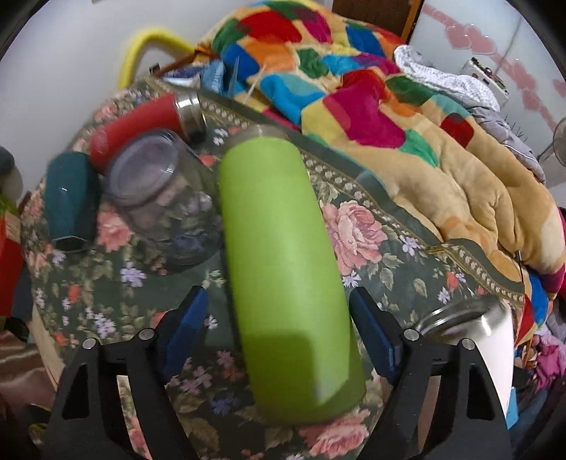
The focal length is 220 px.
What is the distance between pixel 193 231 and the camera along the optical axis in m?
0.131

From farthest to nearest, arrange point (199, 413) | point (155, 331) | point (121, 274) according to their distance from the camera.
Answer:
point (121, 274) > point (199, 413) > point (155, 331)

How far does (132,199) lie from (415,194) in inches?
14.07

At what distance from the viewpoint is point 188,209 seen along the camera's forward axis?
116 millimetres

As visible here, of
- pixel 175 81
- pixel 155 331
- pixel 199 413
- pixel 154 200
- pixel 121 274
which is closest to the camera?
pixel 155 331

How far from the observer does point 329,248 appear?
0.116 metres

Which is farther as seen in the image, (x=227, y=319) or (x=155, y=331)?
(x=227, y=319)

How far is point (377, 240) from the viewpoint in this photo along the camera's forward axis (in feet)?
0.548

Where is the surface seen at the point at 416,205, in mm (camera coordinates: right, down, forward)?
(227, -45, 298)

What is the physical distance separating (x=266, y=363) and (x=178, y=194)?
3.77 inches

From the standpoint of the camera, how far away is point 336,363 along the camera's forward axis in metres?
0.086

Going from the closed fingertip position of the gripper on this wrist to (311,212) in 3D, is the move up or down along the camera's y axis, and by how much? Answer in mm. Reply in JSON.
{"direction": "up", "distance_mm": 48}

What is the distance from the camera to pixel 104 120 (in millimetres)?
298

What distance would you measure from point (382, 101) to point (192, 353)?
1.696ft

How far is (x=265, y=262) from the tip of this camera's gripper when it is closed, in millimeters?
33

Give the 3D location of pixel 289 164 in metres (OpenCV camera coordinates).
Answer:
(0.008, -0.042, 0.128)

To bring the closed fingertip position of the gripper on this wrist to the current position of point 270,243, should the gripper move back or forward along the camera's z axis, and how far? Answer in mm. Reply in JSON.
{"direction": "back", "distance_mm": 21}

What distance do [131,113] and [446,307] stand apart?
13.31 inches

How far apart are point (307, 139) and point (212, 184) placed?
9.47 inches

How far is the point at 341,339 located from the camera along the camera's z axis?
0.092 meters

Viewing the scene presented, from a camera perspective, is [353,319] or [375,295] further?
[375,295]

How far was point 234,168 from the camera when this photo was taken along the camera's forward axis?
130 millimetres

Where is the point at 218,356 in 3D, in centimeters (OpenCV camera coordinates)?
(-4.2, 9.0, 13.9)

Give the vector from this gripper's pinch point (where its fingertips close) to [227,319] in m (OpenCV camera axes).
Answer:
(-0.037, 0.026, 0.020)

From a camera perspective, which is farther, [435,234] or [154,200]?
[435,234]

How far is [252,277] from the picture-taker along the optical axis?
0.353 ft

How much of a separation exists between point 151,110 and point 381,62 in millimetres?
594
